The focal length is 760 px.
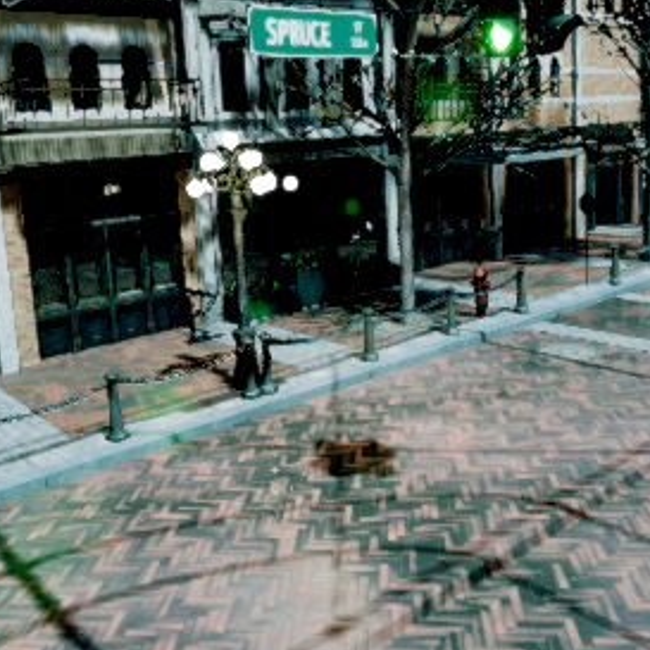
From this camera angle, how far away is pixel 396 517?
25.3ft

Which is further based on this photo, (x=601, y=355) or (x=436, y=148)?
(x=436, y=148)

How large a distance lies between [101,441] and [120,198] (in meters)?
5.62

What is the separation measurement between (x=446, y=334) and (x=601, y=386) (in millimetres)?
3144

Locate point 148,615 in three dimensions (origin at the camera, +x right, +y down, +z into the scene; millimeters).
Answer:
(-1429, 2308, 6384)

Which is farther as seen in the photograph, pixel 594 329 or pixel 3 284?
pixel 594 329

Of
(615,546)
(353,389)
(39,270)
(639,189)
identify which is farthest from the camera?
(639,189)

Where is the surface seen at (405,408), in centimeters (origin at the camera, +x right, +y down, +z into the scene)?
(109, 108, 1055)

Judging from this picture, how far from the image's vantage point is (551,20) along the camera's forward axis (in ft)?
18.3

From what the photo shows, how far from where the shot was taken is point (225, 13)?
14201 mm

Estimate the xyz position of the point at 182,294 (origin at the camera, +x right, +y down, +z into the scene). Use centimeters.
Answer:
(-280, -66, 1482)

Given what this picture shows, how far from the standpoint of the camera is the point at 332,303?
16424mm

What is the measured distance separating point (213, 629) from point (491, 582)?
2.31 metres

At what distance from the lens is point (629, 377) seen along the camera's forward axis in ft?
37.0

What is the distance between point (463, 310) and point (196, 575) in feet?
31.2

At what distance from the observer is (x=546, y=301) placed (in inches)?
611

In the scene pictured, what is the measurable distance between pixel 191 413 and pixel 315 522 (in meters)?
3.27

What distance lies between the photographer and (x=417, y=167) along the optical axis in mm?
18881

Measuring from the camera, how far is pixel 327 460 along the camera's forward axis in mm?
9050

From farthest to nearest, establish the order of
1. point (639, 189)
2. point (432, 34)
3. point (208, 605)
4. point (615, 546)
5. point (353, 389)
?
point (639, 189) → point (432, 34) → point (353, 389) → point (615, 546) → point (208, 605)

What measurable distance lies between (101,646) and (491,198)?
16.9 meters

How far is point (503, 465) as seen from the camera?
8699mm

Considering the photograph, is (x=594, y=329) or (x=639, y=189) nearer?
(x=594, y=329)
